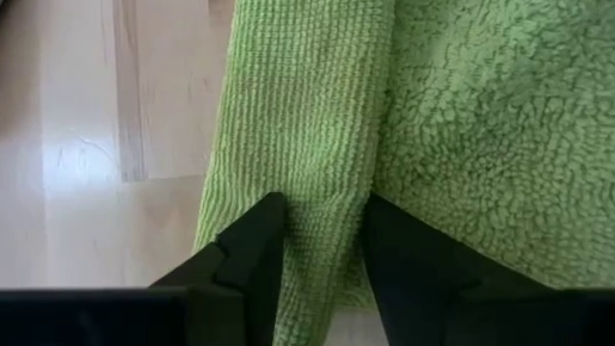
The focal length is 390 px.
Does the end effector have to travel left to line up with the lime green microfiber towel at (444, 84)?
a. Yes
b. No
b
